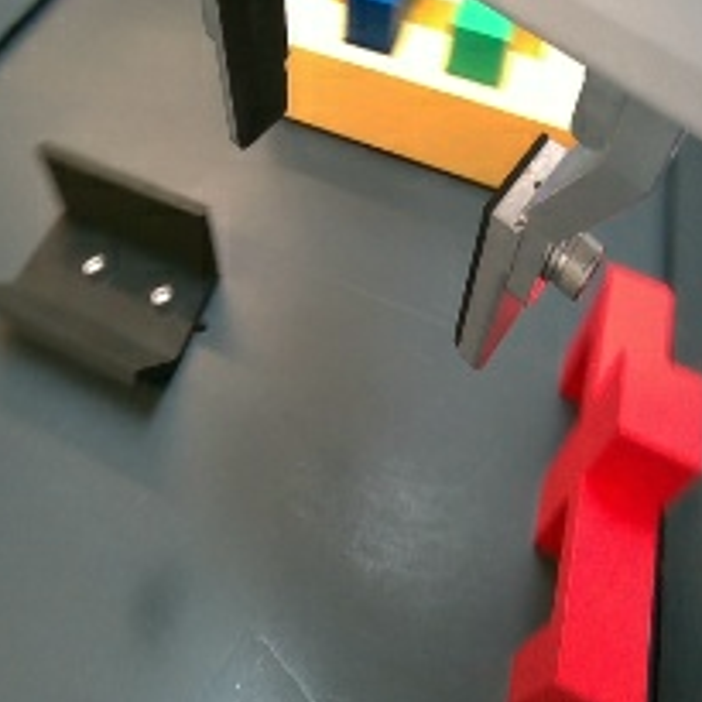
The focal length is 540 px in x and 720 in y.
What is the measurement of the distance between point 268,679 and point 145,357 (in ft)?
0.472

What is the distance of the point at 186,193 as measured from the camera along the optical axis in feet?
1.230

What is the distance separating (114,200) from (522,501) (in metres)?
0.275

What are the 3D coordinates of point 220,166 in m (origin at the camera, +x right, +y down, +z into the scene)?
(-0.096, -0.103, 0.387)

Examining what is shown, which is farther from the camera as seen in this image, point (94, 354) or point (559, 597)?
point (94, 354)

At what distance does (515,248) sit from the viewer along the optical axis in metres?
0.112

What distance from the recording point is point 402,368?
0.323 m

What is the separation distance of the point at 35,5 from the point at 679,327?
21.50 inches

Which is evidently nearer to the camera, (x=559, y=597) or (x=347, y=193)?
(x=559, y=597)

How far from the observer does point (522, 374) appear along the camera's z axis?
32.5 centimetres

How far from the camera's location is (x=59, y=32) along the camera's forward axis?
0.447 metres

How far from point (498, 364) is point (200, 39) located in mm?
325

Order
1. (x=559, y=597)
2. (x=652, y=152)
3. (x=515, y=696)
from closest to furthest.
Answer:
1. (x=652, y=152)
2. (x=559, y=597)
3. (x=515, y=696)

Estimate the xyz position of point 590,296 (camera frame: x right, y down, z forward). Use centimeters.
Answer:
(15.5, -2.7, 35.0)

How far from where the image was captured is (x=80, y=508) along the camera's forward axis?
0.922 feet

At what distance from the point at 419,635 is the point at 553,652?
7.4cm

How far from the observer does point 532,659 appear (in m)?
0.230

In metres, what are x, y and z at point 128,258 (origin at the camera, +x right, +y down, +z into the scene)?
(-0.146, -0.046, 0.343)

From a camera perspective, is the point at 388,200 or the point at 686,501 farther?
the point at 388,200

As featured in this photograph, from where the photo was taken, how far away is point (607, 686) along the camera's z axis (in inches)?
7.70

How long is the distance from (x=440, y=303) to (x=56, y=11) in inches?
15.72

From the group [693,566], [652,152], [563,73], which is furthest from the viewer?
[563,73]

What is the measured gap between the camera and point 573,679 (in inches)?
7.71
